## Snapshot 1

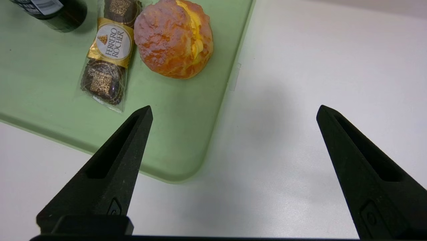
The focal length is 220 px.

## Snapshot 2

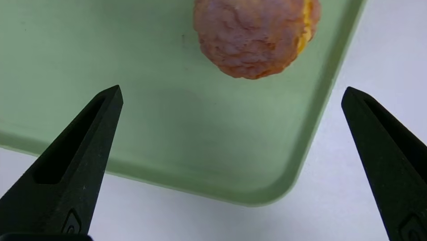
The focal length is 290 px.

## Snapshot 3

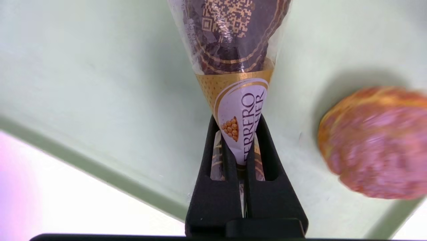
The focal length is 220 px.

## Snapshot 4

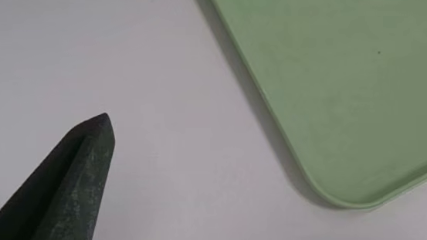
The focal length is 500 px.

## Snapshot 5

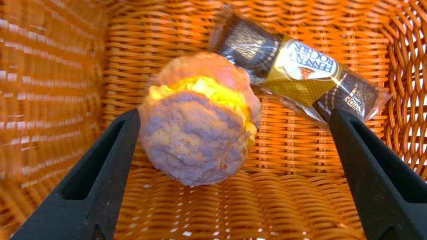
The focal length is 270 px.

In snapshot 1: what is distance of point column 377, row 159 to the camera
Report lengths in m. 0.076 m.
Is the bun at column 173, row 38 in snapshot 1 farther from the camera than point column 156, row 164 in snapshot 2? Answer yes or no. No.
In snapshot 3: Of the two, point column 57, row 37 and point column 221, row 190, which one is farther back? Point column 57, row 37.
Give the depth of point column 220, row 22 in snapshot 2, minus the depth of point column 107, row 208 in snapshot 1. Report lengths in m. 0.075 m.
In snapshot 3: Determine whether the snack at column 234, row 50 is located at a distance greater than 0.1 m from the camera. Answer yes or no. No.
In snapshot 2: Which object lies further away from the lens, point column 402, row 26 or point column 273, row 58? Point column 402, row 26.
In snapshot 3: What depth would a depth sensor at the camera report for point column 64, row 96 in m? 0.188 m.
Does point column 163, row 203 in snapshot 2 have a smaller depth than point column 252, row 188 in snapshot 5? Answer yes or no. No.
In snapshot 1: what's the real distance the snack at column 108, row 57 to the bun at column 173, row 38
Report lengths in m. 0.079 m.
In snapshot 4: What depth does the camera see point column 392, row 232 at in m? 0.294 m.
